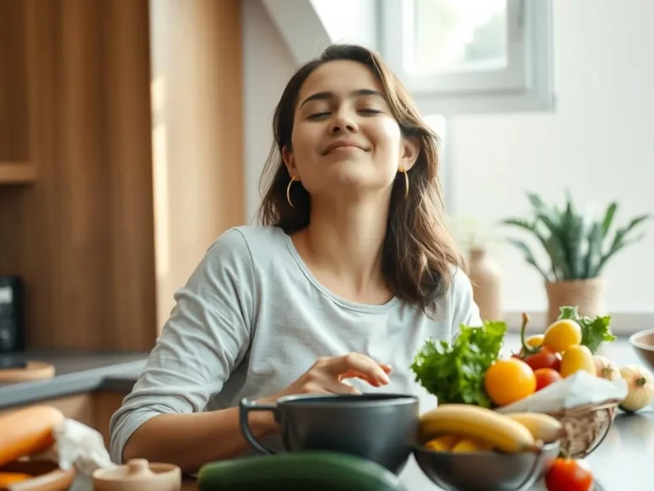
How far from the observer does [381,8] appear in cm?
359

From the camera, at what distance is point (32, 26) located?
3237mm

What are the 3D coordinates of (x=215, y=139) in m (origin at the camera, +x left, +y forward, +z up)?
(0.32, 3.37, 0.30)

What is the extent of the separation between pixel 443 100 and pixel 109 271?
1.10 metres

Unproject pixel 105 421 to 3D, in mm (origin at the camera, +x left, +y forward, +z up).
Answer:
(527, 2854, -418)

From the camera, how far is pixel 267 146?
11.4 feet

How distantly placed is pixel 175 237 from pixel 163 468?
1941 mm

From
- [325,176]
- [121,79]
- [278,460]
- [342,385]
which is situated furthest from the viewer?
[121,79]

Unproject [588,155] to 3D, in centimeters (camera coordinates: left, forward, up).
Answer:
(-76, 344, 26)

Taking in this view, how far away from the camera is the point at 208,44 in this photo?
333cm

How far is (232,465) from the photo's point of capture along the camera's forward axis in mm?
1240

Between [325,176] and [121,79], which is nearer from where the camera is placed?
[325,176]

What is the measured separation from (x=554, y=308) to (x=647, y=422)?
3.91ft

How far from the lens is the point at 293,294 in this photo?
5.98 feet

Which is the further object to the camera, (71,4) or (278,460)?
(71,4)

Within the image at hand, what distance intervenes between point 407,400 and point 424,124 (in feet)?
2.62

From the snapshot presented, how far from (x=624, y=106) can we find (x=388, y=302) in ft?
5.81

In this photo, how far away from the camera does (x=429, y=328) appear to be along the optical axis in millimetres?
1869

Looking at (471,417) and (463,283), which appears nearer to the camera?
(471,417)

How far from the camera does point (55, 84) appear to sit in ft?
10.5

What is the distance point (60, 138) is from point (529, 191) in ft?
4.43

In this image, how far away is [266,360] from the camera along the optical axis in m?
1.80

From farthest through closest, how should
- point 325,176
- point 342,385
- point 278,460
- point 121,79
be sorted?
point 121,79 → point 325,176 → point 342,385 → point 278,460
